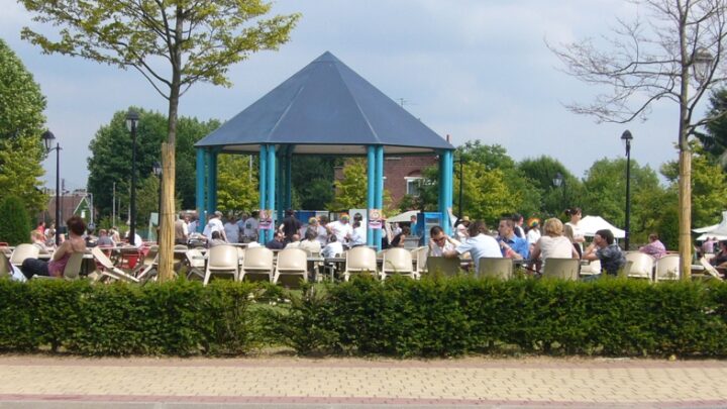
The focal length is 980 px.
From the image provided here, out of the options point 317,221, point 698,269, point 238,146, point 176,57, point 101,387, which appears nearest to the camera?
point 101,387

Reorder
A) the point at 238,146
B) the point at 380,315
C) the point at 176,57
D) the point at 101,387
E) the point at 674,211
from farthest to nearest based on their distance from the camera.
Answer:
the point at 674,211 > the point at 238,146 > the point at 176,57 > the point at 380,315 > the point at 101,387

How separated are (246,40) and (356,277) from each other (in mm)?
6832

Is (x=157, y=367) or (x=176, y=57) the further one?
(x=176, y=57)

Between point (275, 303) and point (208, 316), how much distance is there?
97 cm

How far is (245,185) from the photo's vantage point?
75.9 meters

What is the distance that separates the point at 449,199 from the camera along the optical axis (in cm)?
3117

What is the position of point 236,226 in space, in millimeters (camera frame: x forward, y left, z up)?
(28750, 3720, -652)

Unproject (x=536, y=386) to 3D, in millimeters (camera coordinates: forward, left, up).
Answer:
(9734, -1721, -1807)

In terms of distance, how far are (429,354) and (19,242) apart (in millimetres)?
26134

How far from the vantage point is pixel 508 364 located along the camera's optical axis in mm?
11078

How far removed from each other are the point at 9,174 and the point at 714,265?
1771 inches

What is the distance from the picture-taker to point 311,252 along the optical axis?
2047 centimetres

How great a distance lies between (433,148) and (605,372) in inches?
794

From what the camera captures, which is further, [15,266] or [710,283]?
[15,266]

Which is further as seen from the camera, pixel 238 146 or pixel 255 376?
pixel 238 146

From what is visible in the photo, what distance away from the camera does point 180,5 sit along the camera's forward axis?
15.1 metres

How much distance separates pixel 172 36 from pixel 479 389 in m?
8.55

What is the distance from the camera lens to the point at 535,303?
37.3 ft

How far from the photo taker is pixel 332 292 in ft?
37.3

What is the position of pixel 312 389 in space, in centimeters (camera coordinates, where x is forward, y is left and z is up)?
(939, 49, -177)

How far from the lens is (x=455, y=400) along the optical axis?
8.93 metres

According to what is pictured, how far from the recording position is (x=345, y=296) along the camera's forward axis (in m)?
11.4
